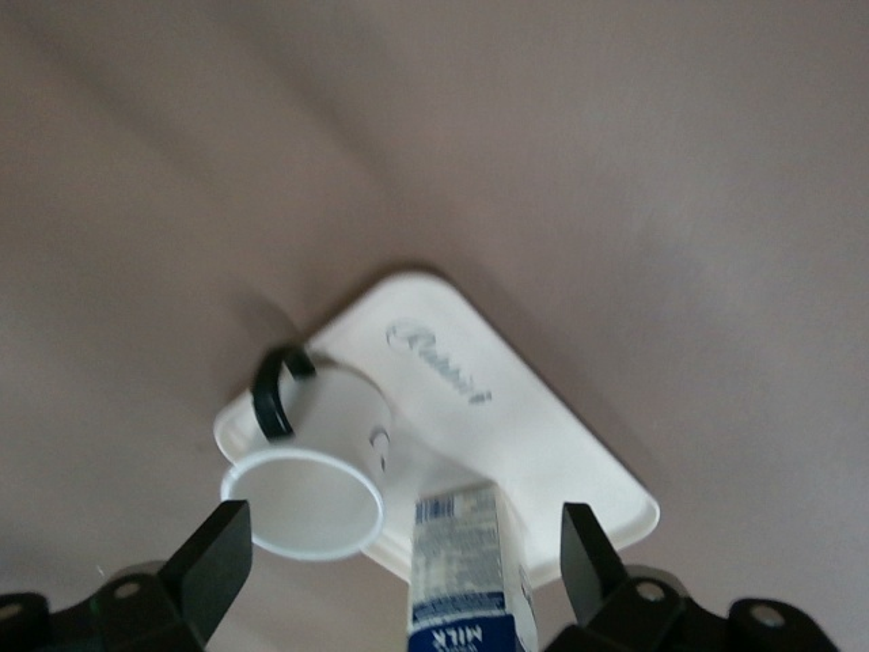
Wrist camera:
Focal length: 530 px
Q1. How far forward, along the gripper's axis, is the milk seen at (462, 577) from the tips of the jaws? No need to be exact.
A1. 0.16 m

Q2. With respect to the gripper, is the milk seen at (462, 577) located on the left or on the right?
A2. right

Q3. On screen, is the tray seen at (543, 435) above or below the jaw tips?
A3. above

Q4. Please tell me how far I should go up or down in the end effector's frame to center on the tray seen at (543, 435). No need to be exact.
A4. 0.03 m down

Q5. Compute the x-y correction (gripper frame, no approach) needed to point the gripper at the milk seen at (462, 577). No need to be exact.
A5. 0.03 m right, then 0.11 m down

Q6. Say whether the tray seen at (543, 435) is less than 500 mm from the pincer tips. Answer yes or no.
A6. yes

